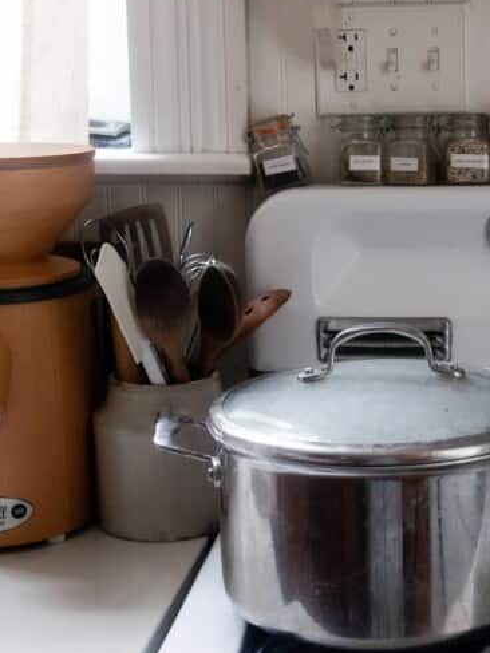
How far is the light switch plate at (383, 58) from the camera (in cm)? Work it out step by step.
Edges: (318, 70), (465, 70)
Actual size ≈ 17.0 cm
Size in pixels = 465 − 318 = 147 px
Focal length ≈ 1150 px
Depth = focal length × actual size ÷ size in pixels = 1150 × 17.0 ÷ 147 = 133.0 cm
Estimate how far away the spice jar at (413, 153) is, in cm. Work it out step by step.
Edges: (410, 113), (410, 185)
Actual size ≈ 8.0 cm
Size in pixels = 185 − 113 = 72 px
Depth = focal length × actual size ÷ size in pixels = 1150 × 8.0 ÷ 72 = 127.8 cm
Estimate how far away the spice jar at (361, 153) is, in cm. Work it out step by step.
Edges: (361, 114), (361, 183)
Actual size ≈ 7.7 cm
Size in pixels = 183 − 114 = 69 px
Depth = focal length × actual size ÷ size in pixels = 1150 × 7.7 ÷ 69 = 128.3 cm
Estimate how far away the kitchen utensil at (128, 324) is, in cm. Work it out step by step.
Edges: (101, 244), (157, 385)
Actual size ≈ 14.6 cm
Size in pixels = √((157 − 101)² + (385 − 244)²) = 152 px
Depth = focal length × actual size ÷ size in pixels = 1150 × 14.6 ÷ 152 = 110.5 cm
